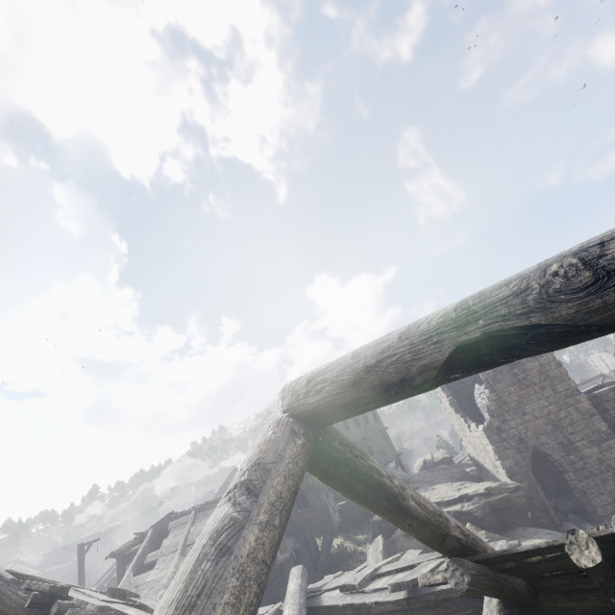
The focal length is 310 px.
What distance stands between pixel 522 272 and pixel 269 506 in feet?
6.21

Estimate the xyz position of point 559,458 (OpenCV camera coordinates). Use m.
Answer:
(13.60, 8.16, 16.58)

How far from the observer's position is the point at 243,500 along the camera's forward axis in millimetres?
1733

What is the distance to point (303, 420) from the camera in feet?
7.69

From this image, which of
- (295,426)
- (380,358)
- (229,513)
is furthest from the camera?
(295,426)

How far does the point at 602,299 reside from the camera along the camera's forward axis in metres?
1.37

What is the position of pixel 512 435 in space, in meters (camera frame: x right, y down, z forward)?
(11.62, 7.27, 17.42)

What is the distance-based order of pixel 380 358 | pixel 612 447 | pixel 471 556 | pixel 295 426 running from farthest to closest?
1. pixel 612 447
2. pixel 471 556
3. pixel 295 426
4. pixel 380 358

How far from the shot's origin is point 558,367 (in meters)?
18.2

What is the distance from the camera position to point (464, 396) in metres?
23.6

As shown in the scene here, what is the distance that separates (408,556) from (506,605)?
13.1ft

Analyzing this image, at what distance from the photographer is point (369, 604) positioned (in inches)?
225

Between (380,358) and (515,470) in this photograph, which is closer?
(380,358)

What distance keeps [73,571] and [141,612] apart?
263ft

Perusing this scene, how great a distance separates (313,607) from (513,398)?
55.4 feet

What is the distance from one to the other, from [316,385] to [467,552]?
3.43 meters

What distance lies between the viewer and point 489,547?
430 cm

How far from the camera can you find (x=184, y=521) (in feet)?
53.8

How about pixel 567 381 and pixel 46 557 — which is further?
pixel 46 557

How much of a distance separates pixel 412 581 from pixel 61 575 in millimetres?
84692

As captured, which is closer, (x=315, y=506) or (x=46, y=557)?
(x=315, y=506)

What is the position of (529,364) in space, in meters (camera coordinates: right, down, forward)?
(13.44, 3.45, 18.58)

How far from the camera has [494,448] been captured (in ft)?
56.8
